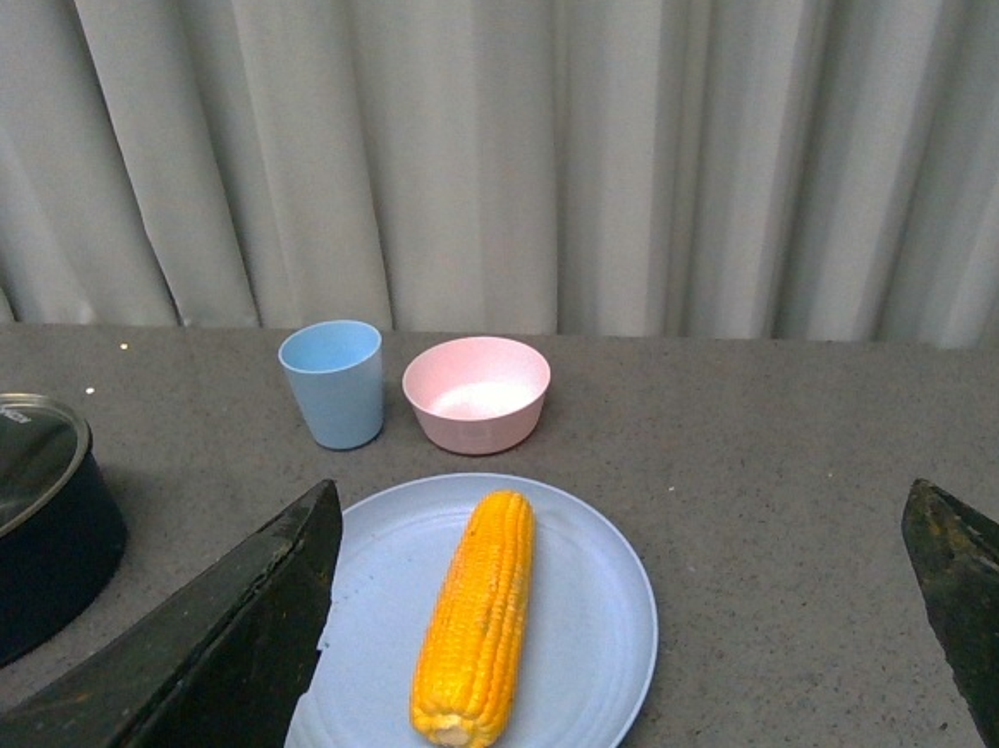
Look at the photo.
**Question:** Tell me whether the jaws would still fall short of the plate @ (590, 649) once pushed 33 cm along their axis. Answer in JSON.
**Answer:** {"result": false}

